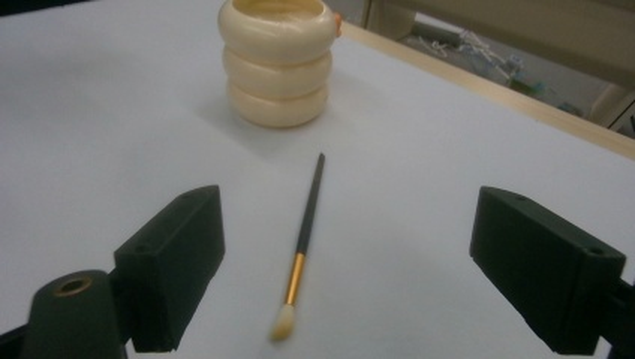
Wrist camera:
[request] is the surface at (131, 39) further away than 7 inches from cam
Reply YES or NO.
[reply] YES.
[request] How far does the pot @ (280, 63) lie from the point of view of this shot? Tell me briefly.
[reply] About 10.6 inches from the camera.
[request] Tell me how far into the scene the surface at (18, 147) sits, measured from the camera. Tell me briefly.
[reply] The camera is 10.6 inches from the surface at (18, 147).
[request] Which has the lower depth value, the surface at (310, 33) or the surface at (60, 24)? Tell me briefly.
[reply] The surface at (310, 33) is closer to the camera.
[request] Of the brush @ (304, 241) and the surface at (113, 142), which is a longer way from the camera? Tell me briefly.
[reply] The surface at (113, 142) is more distant.
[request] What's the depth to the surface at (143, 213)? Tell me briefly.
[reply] Roughly 9.4 inches from the viewpoint.
